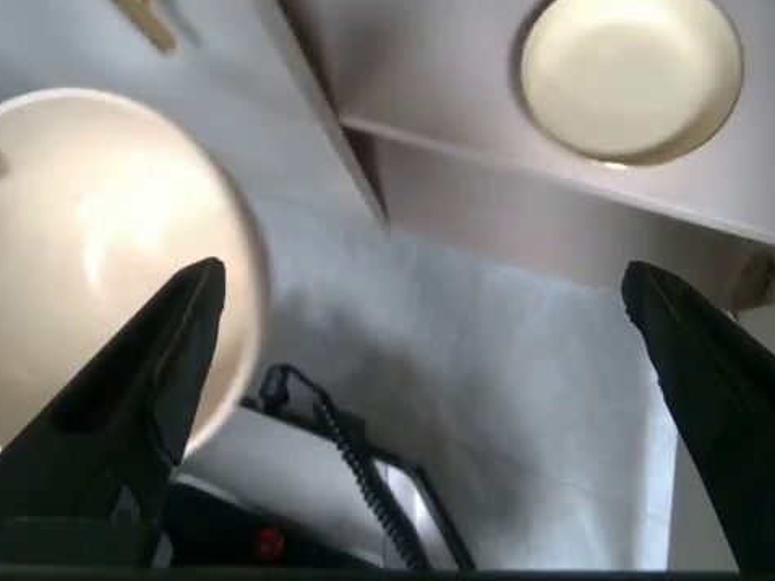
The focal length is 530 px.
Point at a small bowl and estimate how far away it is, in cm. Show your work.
Location: (631, 75)
Opposite edges: (519, 81), (741, 81)
Size in the image = 741 - 519 = 222 px
Actual size ≈ 14.9 cm
Depth = focal length · actual size / size in the image = 530 · 14.9 / 222 = 35.6 cm
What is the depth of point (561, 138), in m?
0.37
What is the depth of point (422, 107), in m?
0.39
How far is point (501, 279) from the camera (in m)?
0.75
